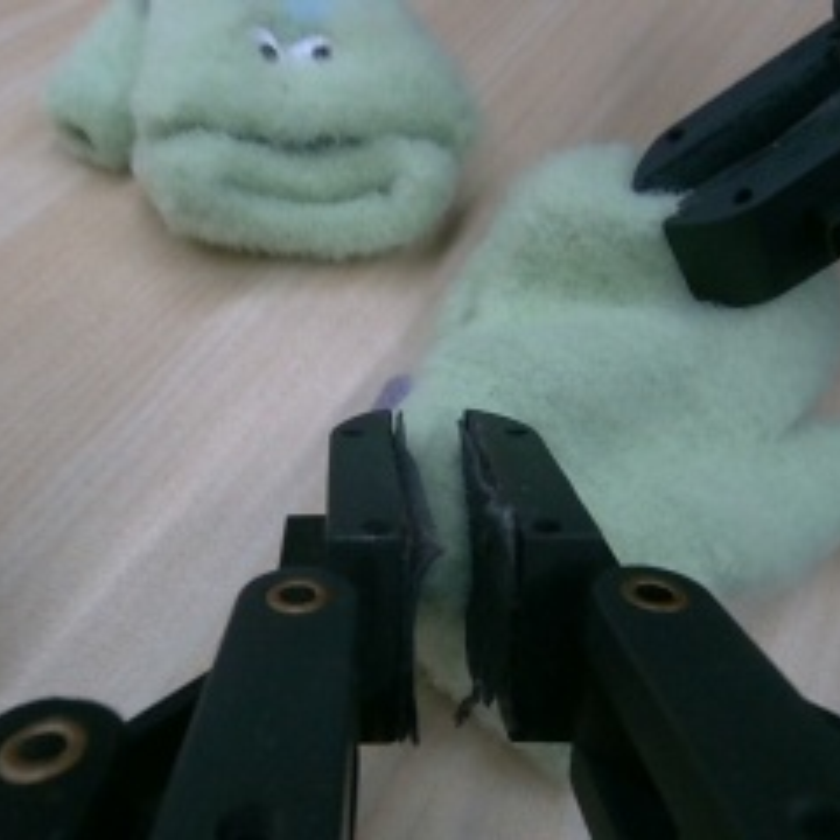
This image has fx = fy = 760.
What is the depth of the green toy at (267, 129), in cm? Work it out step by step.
True size ~ 8.5 cm
Endpoints: (61, 129), (474, 129)
Size in the image = 474 - 61 = 413 px
Depth = focal length * true size / size in the image = 760 * 8.5 / 413 = 15.6 cm
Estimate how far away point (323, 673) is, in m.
0.058
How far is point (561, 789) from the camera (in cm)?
10.8
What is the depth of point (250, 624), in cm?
6.4
